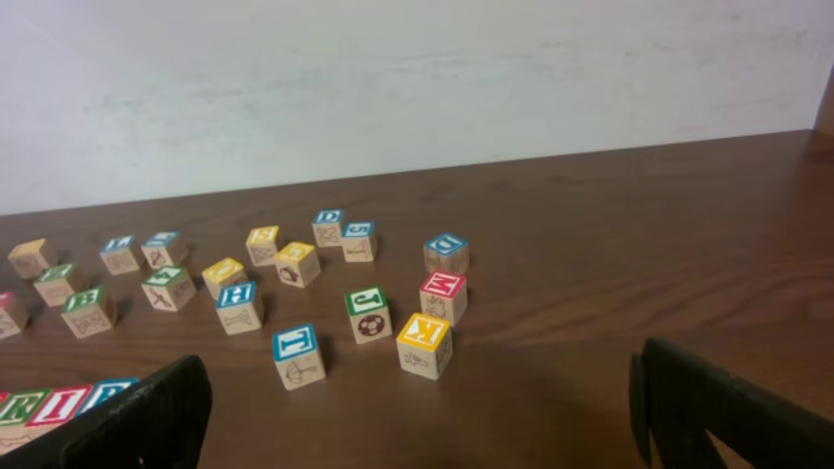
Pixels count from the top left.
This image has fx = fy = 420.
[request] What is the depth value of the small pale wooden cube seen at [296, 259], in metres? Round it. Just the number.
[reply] 0.39
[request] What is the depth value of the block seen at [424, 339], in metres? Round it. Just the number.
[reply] 0.29
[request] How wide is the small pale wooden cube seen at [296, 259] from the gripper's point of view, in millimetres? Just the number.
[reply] 42
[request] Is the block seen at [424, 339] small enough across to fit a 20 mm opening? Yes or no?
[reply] No
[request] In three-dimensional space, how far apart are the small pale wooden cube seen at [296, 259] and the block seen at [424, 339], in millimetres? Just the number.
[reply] 162
